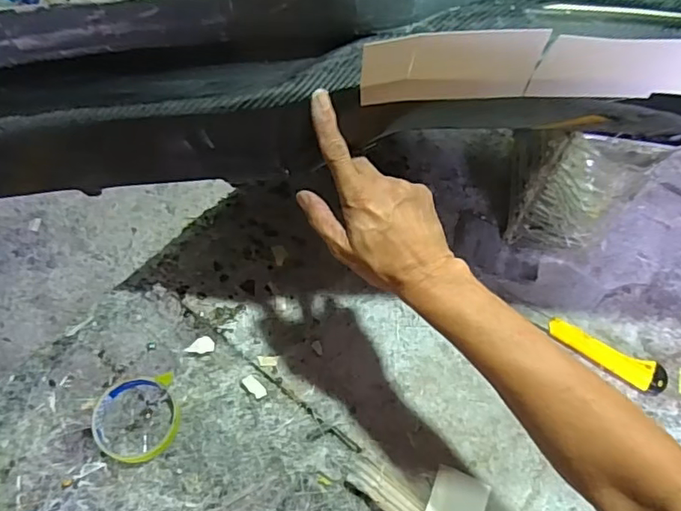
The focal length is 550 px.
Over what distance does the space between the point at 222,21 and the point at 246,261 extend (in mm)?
287

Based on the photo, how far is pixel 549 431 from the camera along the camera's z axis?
377 millimetres

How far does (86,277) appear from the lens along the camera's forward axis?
56.54 inches

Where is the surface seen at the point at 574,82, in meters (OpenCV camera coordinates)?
(0.180, -0.132, 0.431)

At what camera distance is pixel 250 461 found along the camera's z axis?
557mm

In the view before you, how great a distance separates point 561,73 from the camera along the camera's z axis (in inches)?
16.61

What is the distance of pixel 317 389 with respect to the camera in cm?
58.9

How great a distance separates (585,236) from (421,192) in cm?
22.1

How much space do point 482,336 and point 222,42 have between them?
313 millimetres

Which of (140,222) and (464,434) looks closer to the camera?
(464,434)

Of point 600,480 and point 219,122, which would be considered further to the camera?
point 219,122

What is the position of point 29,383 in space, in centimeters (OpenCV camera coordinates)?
(-31.9, 13.3, 56.3)

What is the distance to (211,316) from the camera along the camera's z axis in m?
0.621

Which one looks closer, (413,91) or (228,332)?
(413,91)

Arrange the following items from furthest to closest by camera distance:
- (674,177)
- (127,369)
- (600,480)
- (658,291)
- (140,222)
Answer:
(140,222) → (674,177) → (658,291) → (127,369) → (600,480)

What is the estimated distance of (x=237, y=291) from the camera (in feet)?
2.091

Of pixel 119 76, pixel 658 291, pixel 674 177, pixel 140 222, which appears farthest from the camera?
pixel 140 222

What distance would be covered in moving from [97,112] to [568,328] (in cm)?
55.0

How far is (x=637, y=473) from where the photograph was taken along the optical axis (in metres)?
0.343

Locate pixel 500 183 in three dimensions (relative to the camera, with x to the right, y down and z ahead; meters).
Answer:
(0.220, -0.096, 0.764)

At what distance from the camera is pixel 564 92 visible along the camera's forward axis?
0.442 metres

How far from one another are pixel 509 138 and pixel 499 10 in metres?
0.309

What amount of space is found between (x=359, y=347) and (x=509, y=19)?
36.1 cm
